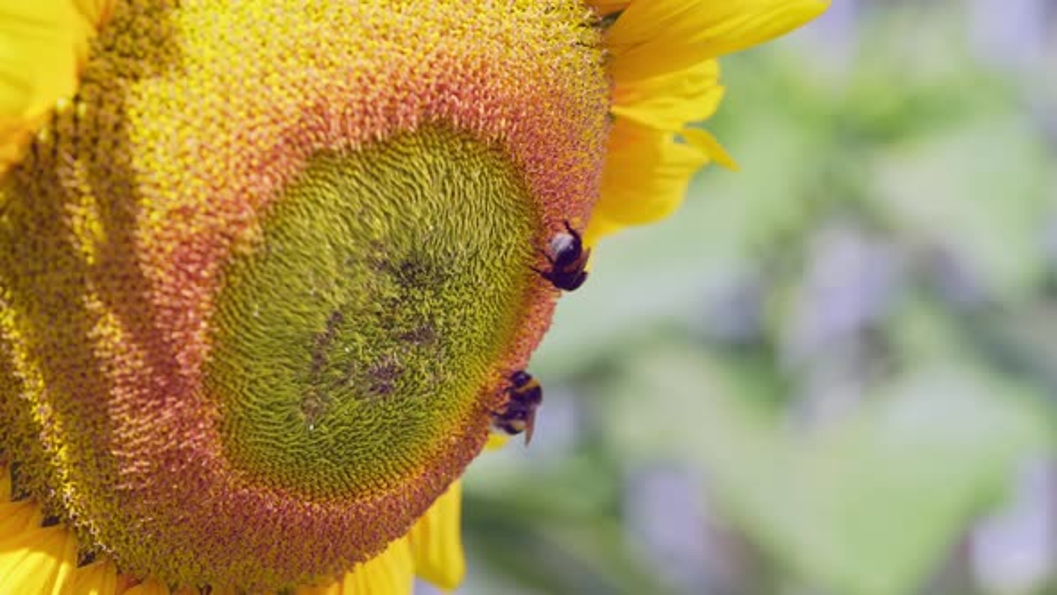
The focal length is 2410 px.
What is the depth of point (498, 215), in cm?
54.2
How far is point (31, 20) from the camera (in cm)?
47.9
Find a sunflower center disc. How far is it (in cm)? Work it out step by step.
Location: (371, 312)
Edge pixels: (260, 481), (479, 144)
Size in pixels = sqrt((479 - 260)^2 + (481 - 144)^2) = 402 px
True size: about 8.8 cm
Depth = focal length * true size / size in pixels = 2410 * 8.8 / 402 = 52.8 cm
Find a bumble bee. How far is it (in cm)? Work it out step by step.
Location: (520, 405)
Edge pixels: (513, 434), (527, 373)
Size in pixels = sqrt((527 - 513)^2 + (434 - 373)^2) = 63 px
True size: about 1.5 cm
Depth = focal length * true size / size in pixels = 2410 * 1.5 / 63 = 57.4 cm
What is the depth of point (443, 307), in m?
0.54
